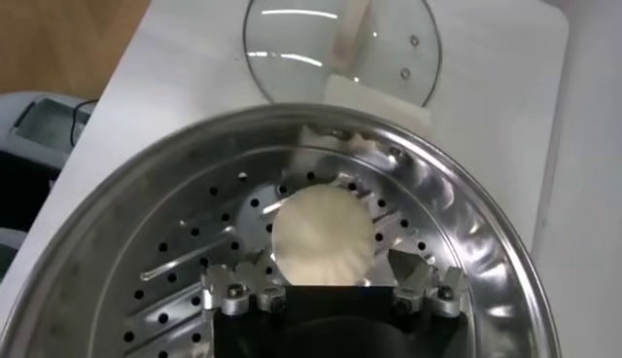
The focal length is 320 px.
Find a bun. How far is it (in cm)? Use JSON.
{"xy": [323, 235], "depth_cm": 21.2}
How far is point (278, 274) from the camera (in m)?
0.243
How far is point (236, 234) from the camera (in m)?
0.245
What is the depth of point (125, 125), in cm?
39.4
